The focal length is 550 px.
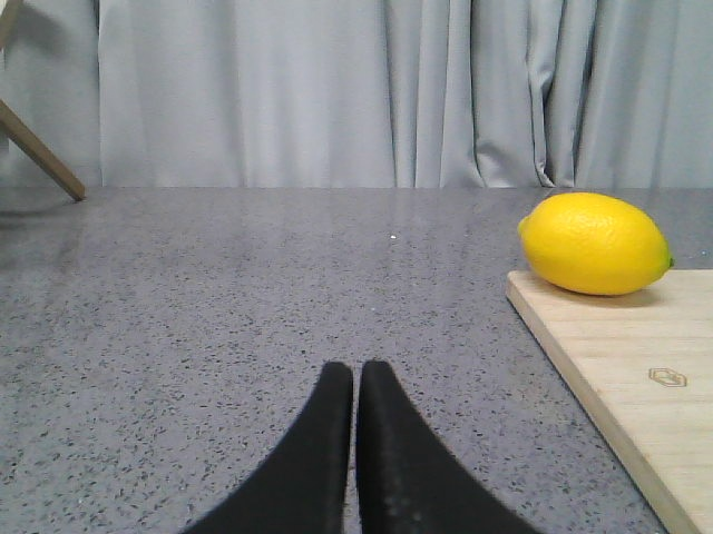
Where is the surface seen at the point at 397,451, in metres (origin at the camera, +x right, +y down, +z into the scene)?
(0.006, 0.030, 0.079)

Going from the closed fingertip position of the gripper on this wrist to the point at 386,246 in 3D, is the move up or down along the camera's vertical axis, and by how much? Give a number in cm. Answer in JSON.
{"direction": "up", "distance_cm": 3.1}

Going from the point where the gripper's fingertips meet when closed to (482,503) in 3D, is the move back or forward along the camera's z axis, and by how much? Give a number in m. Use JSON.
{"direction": "back", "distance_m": 0.049}

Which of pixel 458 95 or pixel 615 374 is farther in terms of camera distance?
pixel 458 95

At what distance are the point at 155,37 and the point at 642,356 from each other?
0.599m

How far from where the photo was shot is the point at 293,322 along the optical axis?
1.190 ft

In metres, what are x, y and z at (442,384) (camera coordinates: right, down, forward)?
(0.046, 0.075, 0.296)

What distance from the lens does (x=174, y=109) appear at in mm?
672

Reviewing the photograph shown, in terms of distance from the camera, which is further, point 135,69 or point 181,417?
point 135,69

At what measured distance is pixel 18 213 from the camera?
593 millimetres

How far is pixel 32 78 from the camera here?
652mm

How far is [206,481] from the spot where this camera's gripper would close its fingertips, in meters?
0.145

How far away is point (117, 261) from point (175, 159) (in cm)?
26.3

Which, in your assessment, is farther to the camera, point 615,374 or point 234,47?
point 234,47

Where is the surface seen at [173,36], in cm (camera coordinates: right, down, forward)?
(-21.3, -24.2, 64.2)

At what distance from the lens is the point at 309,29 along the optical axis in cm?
65.1

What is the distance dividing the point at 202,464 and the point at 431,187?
1.742ft

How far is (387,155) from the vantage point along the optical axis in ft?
2.305

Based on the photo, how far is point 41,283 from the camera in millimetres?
421

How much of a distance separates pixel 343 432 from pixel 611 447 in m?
0.211

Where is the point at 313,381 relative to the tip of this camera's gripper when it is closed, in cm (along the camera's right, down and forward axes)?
(-2.3, 4.1, 18.2)

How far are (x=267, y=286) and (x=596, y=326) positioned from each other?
0.228 m

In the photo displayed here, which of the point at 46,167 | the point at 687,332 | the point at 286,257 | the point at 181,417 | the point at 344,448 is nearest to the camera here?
the point at 344,448

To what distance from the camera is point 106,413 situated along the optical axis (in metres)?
0.273

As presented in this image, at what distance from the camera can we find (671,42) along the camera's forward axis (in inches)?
26.96

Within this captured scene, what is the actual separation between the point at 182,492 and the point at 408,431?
0.176 meters

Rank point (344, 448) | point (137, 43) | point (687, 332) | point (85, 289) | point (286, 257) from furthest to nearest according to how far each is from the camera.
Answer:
1. point (137, 43)
2. point (286, 257)
3. point (85, 289)
4. point (687, 332)
5. point (344, 448)
